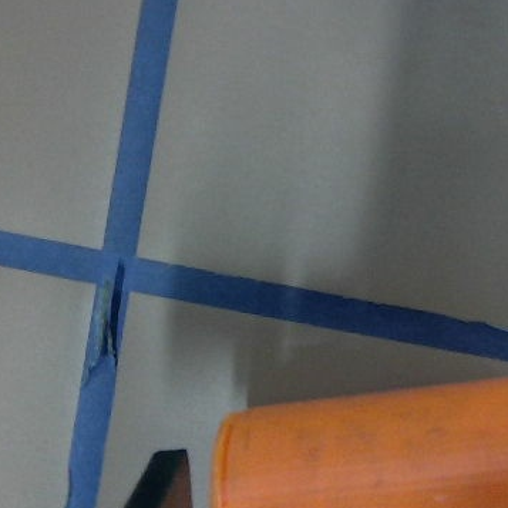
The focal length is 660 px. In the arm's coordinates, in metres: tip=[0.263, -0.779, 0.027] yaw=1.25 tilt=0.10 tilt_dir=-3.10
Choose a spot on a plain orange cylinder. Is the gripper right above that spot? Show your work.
Plain orange cylinder: at (453, 474)
Spot straight below the gripper: (386, 461)
Offset right in the picture ≈ 0.014 m
Offset up in the picture ≈ 0.003 m
Picture right, in the arm's axes = (cos(yaw), sin(yaw)) = (cos(1.25), sin(1.25)) = (0.315, 0.949)
Picture up, in the arm's axes = (-sin(yaw), cos(yaw)) = (-0.949, 0.315)
Move = offset right × picture right + offset up × picture up = 0.014 × (0.315, 0.949) + 0.003 × (-0.949, 0.315) = (0.002, 0.014) m
Goal = tip + move = (0.263, -0.779) + (0.002, 0.014) = (0.265, -0.765) m
Distance to move = √(0.002² + 0.014²) = 0.014 m
Lined up (within 0.02 m)? 0.014 < 0.02, so yes
